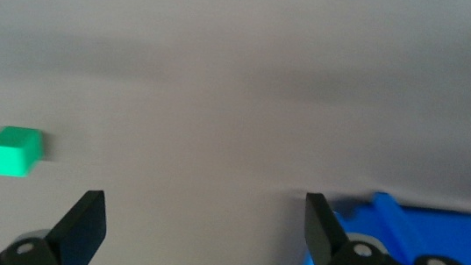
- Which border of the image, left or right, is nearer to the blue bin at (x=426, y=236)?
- right
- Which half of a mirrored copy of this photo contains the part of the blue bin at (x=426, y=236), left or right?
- left
